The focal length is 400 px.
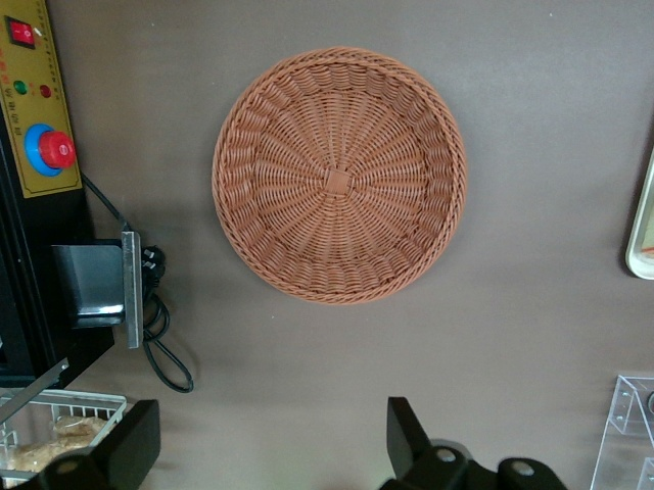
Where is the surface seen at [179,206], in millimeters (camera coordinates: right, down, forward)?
(-201, -58, 529)

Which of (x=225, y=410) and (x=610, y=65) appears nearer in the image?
(x=610, y=65)

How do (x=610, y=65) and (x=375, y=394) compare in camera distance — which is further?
(x=375, y=394)

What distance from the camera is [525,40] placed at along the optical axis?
45.5 centimetres

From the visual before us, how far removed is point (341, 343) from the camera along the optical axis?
1.885 feet

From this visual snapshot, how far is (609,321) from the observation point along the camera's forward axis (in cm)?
54.5

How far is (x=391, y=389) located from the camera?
59.2cm

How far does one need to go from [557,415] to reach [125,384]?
66.2 centimetres

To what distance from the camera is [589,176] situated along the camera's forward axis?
0.49 meters

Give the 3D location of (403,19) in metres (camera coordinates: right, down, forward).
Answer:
(0.085, -0.266, 0.455)

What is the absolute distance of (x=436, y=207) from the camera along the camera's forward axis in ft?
1.56

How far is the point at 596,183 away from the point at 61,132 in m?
0.65

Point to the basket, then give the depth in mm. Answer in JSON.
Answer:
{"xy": [337, 184], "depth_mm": 492}

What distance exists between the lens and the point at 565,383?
22.65 inches

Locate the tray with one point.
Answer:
(644, 230)

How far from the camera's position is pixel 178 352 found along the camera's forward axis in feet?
1.94

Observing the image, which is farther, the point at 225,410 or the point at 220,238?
the point at 225,410

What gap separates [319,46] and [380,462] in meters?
0.61

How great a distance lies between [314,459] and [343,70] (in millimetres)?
573
